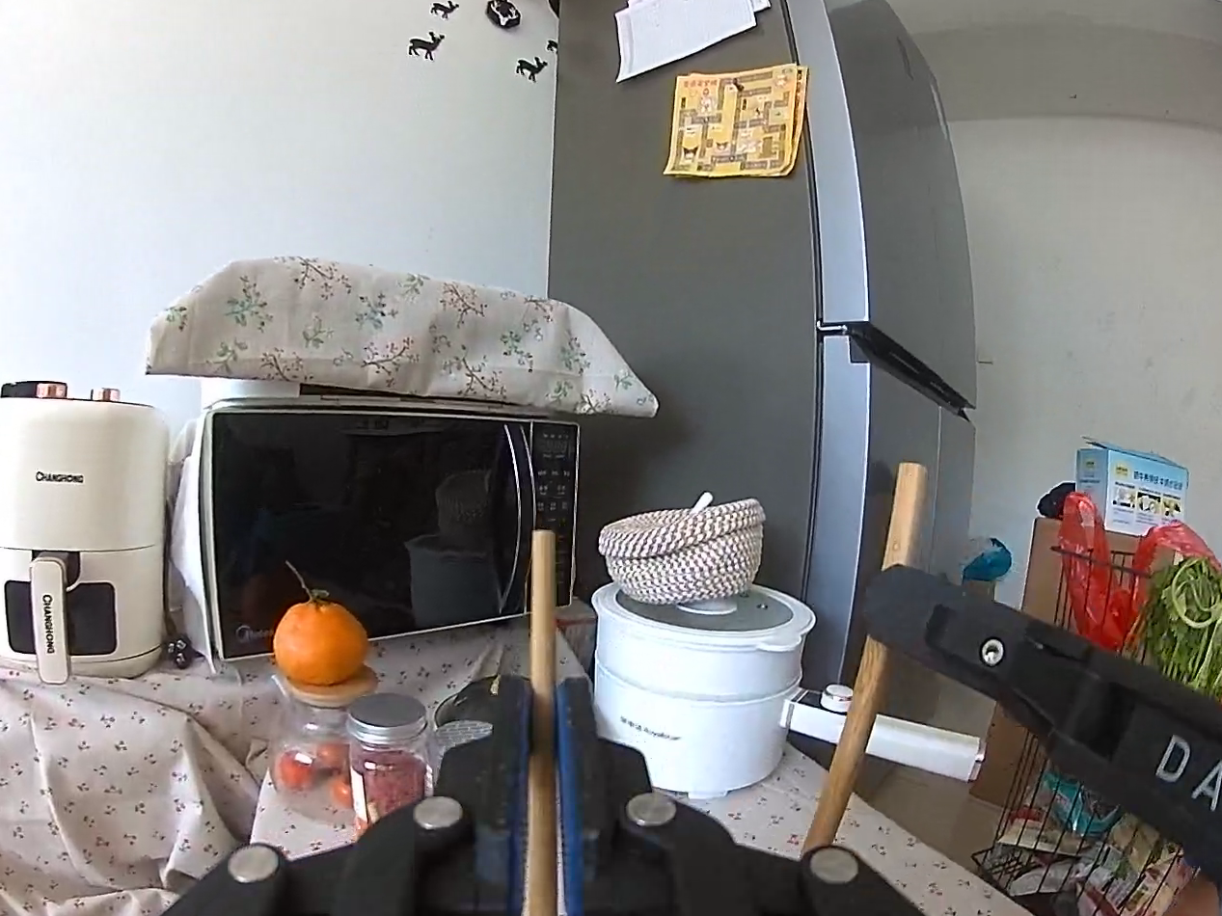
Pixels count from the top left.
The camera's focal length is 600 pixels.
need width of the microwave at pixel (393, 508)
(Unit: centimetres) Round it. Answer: 26 cm.
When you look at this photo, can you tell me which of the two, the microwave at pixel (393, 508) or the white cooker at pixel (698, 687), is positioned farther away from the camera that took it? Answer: The microwave.
